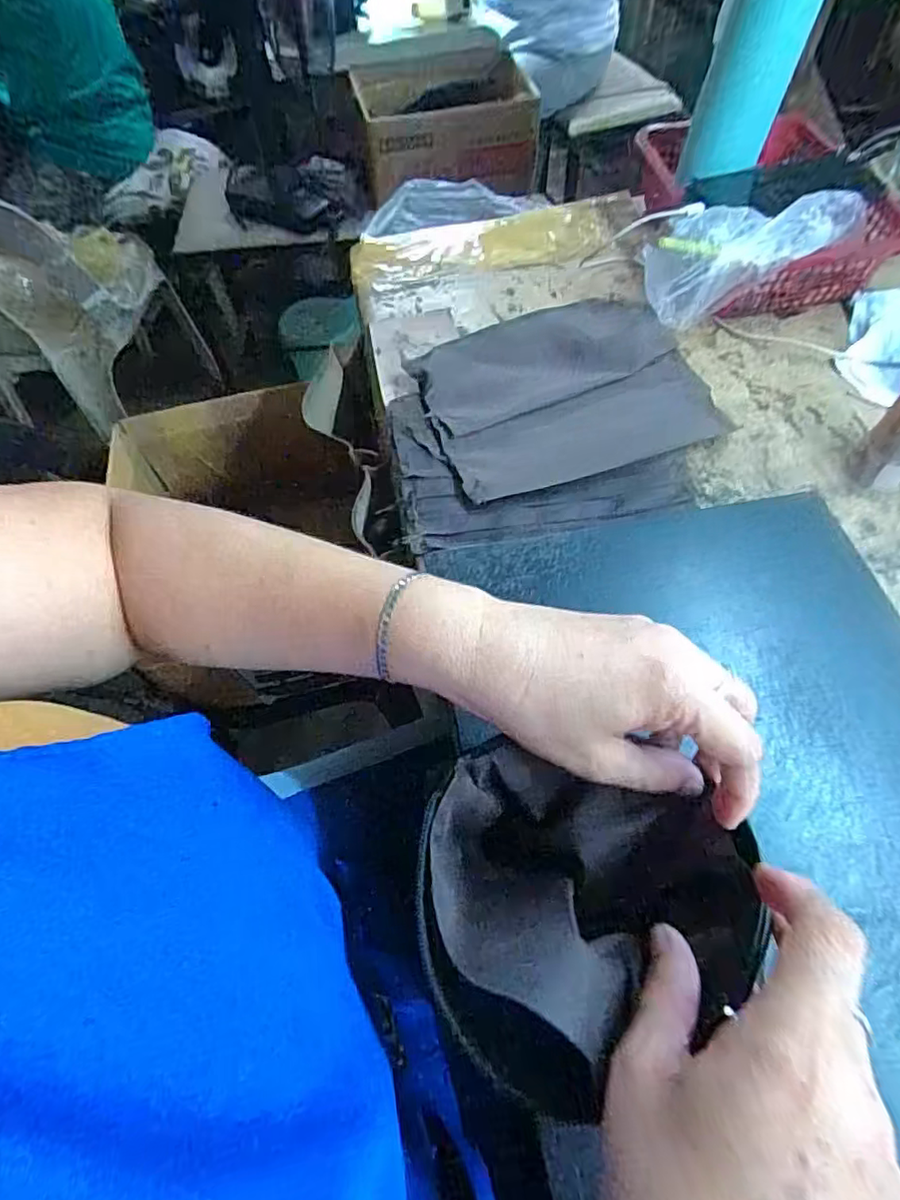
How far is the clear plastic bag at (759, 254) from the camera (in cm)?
52.7
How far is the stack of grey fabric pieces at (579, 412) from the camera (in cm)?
50.9
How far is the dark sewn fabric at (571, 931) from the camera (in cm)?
24.2
